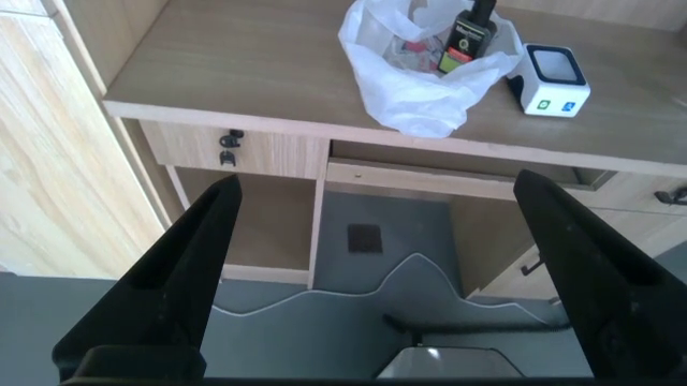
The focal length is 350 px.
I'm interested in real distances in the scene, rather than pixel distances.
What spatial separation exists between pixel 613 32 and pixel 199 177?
1011 millimetres

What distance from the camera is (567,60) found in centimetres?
59.6

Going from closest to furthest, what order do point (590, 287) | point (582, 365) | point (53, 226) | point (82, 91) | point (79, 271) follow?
point (590, 287)
point (82, 91)
point (53, 226)
point (79, 271)
point (582, 365)

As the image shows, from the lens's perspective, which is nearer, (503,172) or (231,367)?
(503,172)

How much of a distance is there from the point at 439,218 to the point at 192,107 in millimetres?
1008

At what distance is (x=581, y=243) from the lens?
94mm

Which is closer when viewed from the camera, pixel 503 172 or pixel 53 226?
pixel 503 172

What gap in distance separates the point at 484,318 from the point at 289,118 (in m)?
0.94

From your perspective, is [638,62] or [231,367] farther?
[231,367]

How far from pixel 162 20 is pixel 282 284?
2.479 feet

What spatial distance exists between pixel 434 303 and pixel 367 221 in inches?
13.85

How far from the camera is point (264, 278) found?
1.05 metres

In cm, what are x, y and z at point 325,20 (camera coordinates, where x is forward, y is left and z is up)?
(68.0, 3.4, 35.1)

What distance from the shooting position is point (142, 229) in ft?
2.45

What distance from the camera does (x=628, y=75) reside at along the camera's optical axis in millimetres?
723

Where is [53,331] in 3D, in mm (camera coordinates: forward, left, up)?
(933, 767, -343)

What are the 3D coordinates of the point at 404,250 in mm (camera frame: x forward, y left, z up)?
(1208, -207, -166)

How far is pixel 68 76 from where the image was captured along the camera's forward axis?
0.46 m

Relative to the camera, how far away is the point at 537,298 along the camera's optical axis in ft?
3.67

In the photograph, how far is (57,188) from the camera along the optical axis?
0.64 meters

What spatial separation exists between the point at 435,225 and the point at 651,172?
73.2 cm

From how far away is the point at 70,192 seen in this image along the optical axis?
0.65m

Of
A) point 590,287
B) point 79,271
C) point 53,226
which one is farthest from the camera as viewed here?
point 79,271
